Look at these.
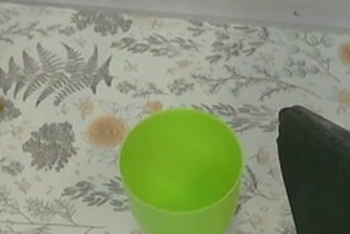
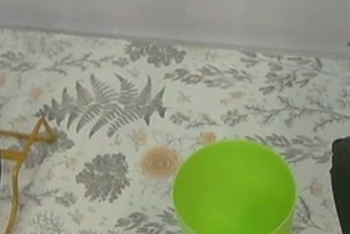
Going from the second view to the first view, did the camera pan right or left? right
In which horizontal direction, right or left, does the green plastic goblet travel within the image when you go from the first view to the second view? right
